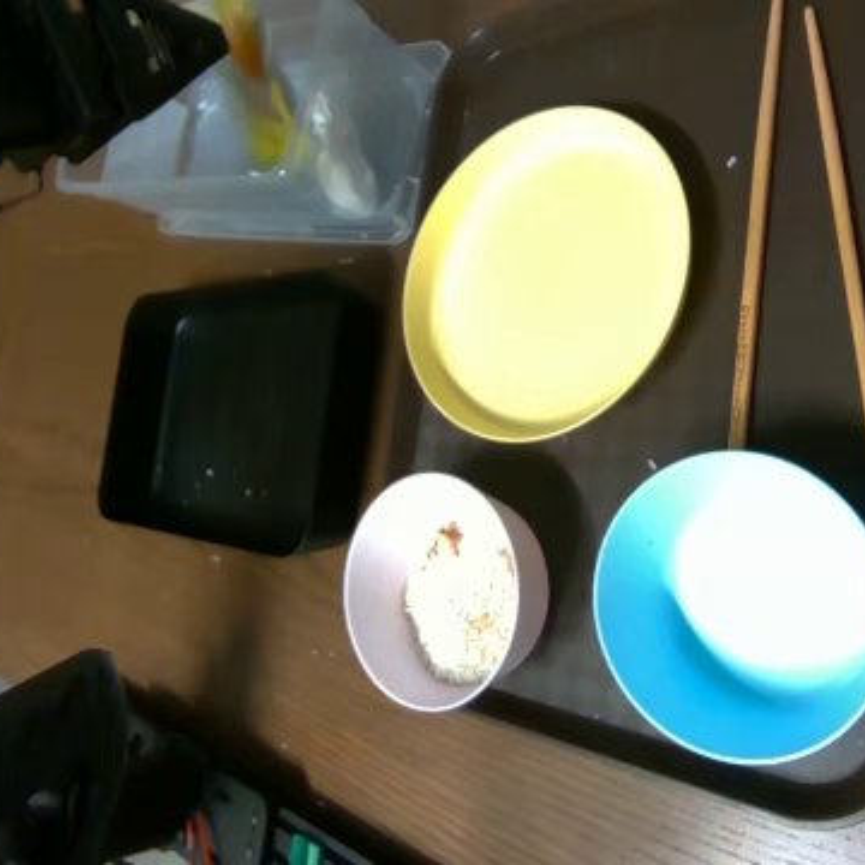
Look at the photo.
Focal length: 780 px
Prompt: how much the gripper must go left-right, up-down and front-back for touching the tray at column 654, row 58, in centimeters?
Response: Go 8.2 centimeters to the right, 7.9 centimeters up and 38.7 centimeters forward.

